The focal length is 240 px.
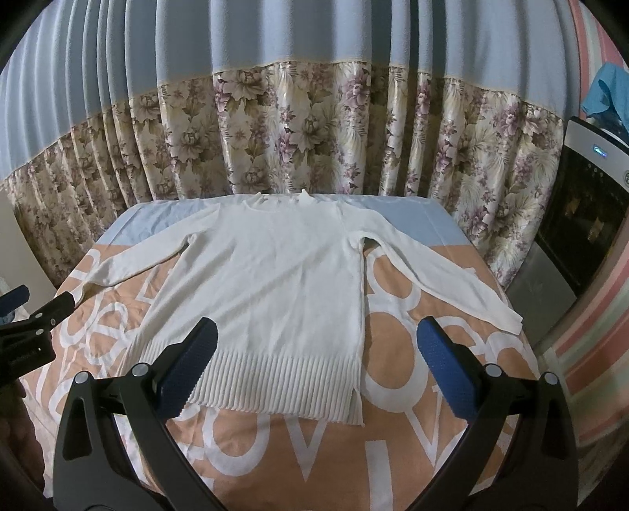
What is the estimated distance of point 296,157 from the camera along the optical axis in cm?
74.9

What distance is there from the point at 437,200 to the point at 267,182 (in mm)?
655

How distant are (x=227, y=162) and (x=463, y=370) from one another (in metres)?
0.899

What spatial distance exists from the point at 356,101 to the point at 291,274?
0.551 metres

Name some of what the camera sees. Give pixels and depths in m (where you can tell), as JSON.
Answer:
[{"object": "white knit sweater", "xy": [271, 275], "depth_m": 0.424}, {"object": "dark appliance", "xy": [590, 204]}]

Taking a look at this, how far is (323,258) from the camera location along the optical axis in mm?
460

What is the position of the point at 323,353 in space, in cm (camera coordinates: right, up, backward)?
(1.2, -13.7, -30.6)

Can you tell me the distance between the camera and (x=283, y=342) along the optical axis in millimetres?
321

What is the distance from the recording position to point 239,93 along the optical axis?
0.663 m

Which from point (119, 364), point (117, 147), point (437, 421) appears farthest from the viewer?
point (117, 147)

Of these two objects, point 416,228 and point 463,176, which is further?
point 463,176

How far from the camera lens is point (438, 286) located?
398mm

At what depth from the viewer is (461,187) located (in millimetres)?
787

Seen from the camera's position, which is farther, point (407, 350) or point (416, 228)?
point (416, 228)

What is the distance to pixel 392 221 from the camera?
1.849 ft

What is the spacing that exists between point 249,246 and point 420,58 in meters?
0.745

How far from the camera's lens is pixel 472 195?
0.738 m

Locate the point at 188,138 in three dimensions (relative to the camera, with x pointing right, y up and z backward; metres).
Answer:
(-0.458, 0.413, -0.729)
